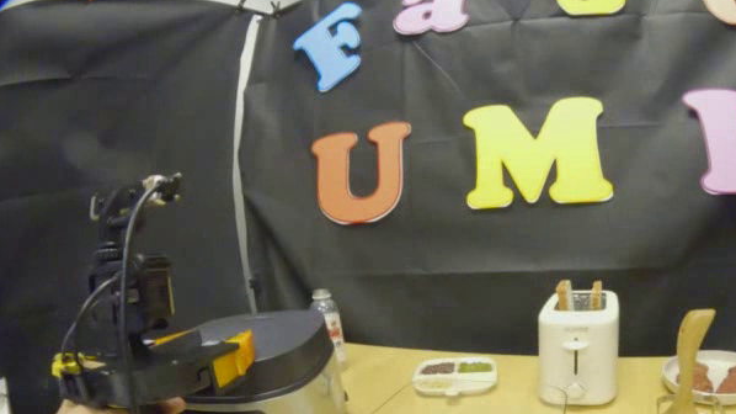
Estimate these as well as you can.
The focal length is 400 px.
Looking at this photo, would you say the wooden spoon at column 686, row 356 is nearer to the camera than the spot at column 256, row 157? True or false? true
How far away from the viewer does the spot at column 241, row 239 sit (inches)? It's roughly 47.8 in from the lens.
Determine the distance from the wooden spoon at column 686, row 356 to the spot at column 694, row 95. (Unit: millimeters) Around 799 mm.
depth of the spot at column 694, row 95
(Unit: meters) Approximately 0.680 m.
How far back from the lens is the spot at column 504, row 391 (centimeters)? The camera is 58.3 cm from the spot at column 504, row 391.
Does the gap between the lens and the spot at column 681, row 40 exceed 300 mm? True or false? true
